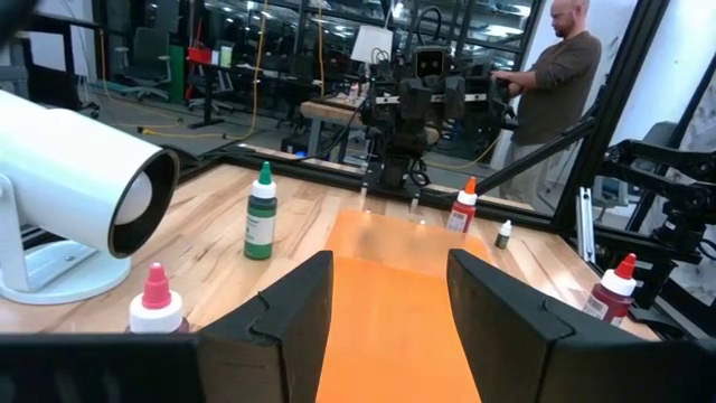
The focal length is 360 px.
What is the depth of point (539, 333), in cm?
6.0
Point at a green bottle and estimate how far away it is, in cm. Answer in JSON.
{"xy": [262, 199], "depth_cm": 42.3}
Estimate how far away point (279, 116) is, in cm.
418.0
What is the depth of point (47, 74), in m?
2.728
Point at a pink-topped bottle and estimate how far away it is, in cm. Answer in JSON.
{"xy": [154, 307], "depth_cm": 20.5}
